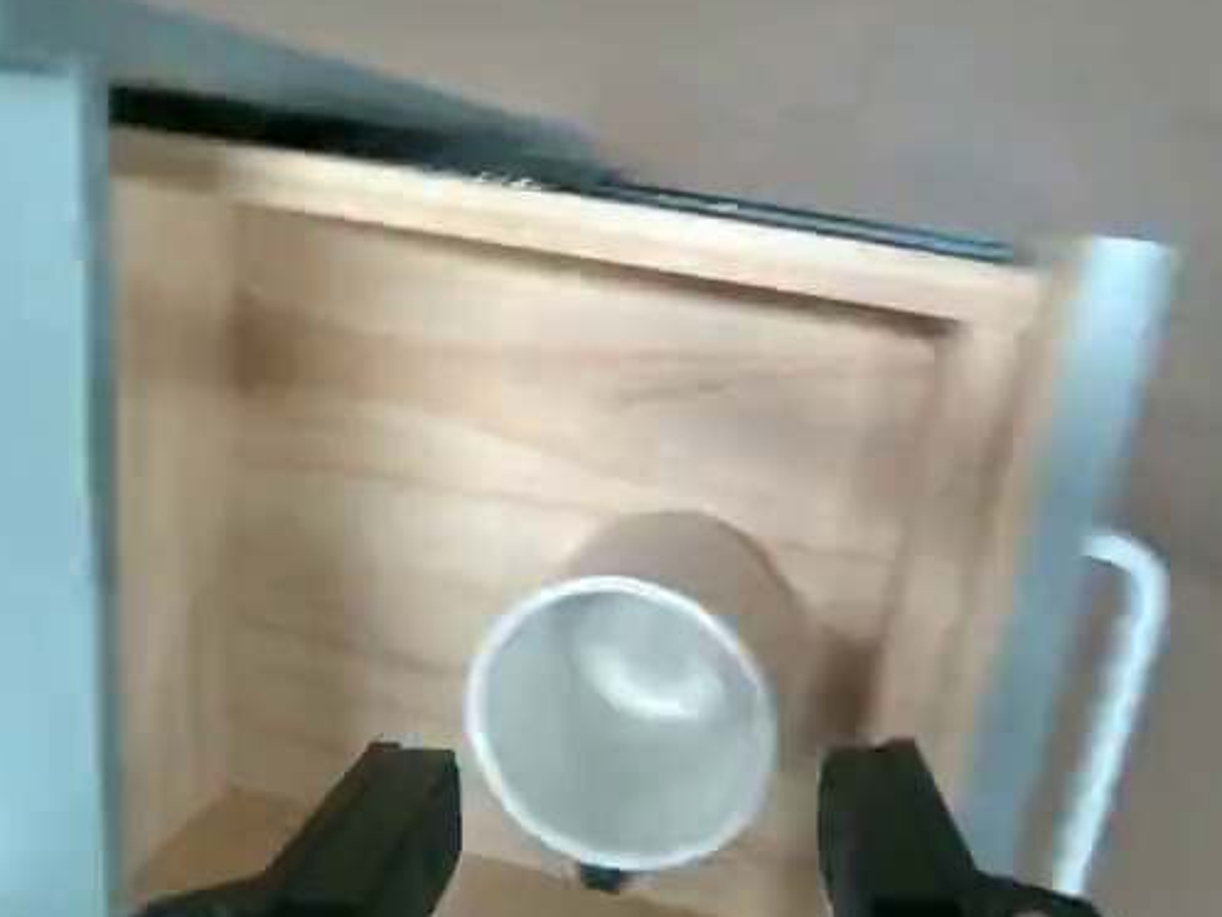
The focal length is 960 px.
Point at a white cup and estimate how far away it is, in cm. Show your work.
Position in the image: (618, 701)
Edges: (513, 815), (785, 585)
Span in the image = sqrt((785 - 513)^2 + (815 - 585)^2) = 356 px
Physical span ≈ 11.8 cm
Depth = focal length * physical span / span in the image = 960 * 11.8 / 356 = 31.8 cm
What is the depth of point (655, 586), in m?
0.268
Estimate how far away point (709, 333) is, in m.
0.336
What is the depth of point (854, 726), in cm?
36.3
